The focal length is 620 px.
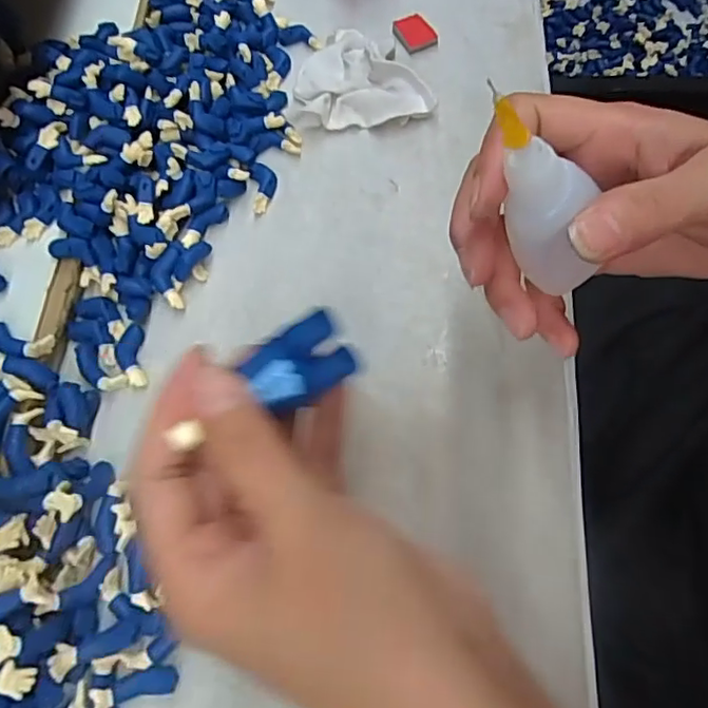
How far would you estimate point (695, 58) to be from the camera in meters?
0.552

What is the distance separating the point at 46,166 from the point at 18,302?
0.067 meters

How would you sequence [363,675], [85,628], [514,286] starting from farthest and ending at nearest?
[85,628], [514,286], [363,675]

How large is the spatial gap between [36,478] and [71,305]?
7.8cm

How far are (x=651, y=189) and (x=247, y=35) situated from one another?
246mm

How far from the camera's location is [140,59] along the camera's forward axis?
12.19 inches

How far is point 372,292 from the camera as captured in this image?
0.947 feet

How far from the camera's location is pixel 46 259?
0.288 m

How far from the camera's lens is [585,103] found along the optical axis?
18.7 cm

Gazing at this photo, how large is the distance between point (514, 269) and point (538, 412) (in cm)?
8.4

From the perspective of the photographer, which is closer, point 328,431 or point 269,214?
point 328,431

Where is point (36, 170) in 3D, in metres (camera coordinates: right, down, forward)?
(-0.149, -0.089, 0.289)

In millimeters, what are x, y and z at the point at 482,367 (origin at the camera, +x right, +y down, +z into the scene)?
(57, 3, 275)

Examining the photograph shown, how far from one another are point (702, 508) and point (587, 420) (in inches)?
2.89

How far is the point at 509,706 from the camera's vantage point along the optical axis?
0.536 ft

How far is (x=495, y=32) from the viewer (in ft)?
1.066

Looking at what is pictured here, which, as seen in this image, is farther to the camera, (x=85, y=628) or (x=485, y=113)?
(x=485, y=113)

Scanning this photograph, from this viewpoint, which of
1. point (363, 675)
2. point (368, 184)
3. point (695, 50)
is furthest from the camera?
point (695, 50)

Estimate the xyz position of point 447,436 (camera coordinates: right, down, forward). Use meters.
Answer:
(0.040, 0.032, 0.268)

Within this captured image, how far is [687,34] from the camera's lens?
0.572 m

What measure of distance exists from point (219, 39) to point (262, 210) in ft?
0.323

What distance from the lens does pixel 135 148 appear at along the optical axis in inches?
11.56

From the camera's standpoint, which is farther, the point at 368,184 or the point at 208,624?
the point at 368,184
